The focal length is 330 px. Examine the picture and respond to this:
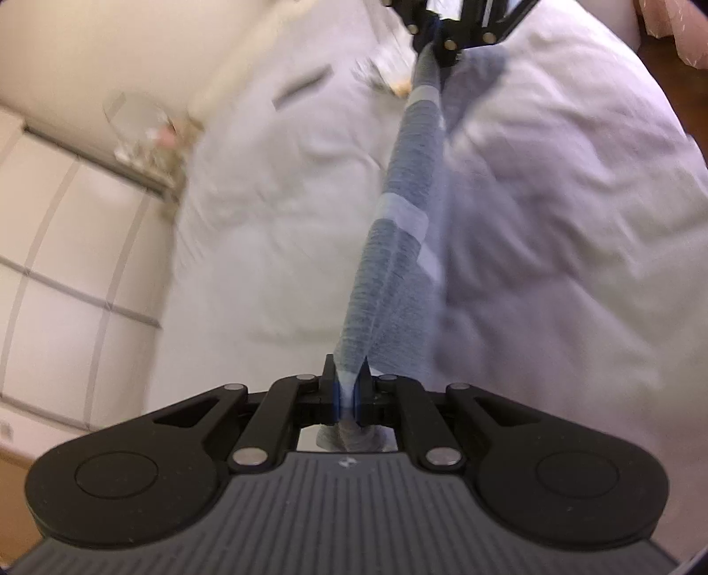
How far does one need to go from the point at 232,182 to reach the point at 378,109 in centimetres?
40.2

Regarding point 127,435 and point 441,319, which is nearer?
point 127,435

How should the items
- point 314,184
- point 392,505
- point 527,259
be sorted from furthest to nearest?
point 314,184, point 527,259, point 392,505

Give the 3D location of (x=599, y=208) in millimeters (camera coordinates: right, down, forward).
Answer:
(187, -58, 187)

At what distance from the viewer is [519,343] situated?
0.693ft

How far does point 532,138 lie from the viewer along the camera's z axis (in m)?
0.249

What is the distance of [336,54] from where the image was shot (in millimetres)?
622

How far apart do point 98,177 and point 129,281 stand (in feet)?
2.572

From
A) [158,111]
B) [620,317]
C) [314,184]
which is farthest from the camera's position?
[158,111]

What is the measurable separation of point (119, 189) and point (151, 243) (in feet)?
1.547

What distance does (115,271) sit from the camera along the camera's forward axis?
1.646 metres

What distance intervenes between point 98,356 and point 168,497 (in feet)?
6.777

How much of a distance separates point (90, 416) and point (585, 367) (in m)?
2.155

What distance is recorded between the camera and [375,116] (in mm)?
484

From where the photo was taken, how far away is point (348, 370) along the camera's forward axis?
0.396 feet

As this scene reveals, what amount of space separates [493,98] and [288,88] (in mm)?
551

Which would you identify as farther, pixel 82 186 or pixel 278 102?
pixel 82 186

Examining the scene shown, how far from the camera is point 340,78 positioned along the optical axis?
552 mm

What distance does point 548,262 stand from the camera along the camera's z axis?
8.32 inches

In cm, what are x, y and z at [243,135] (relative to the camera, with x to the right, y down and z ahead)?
(-26.6, -37.4, 72.1)

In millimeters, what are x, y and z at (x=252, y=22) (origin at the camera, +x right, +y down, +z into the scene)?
(-412, -1111, 999)

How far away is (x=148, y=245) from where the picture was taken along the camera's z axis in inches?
72.30

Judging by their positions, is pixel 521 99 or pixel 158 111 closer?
pixel 521 99
